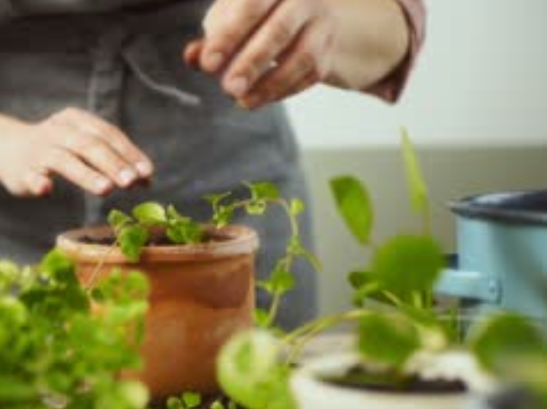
The depth of point x=408, y=268 is 93 centimetres.
The depth of the clay pot rim near x=159, y=254 is 124 centimetres.
The depth of point x=165, y=366 is 125 centimetres.
The depth of point x=209, y=286 is 125 centimetres.
The depth of point x=246, y=12 is 151 centimetres.
Measured in 3D, the distance from point x=209, y=286 to the clay pot rim near x=159, y=254 is 5 centimetres.
Measured in 3D, the distance from point x=165, y=366 to point x=408, y=268 is 36 centimetres.
